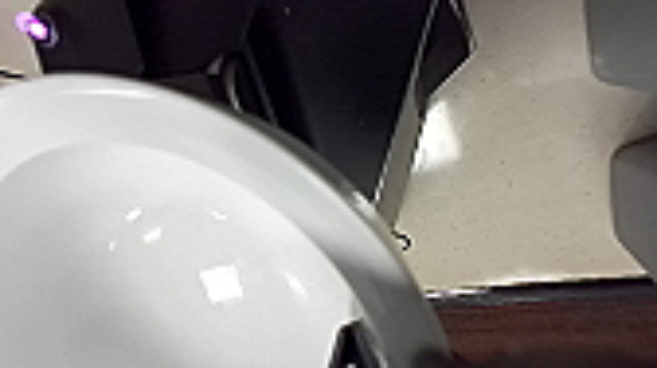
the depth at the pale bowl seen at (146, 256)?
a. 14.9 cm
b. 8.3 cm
a
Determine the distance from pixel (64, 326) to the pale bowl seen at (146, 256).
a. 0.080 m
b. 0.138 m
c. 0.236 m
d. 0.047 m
d
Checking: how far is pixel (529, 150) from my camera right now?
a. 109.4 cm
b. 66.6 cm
b
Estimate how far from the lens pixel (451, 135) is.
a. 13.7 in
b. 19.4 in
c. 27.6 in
c
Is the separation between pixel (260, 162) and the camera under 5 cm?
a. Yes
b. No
b
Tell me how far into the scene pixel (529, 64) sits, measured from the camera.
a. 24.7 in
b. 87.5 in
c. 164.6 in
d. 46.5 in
a
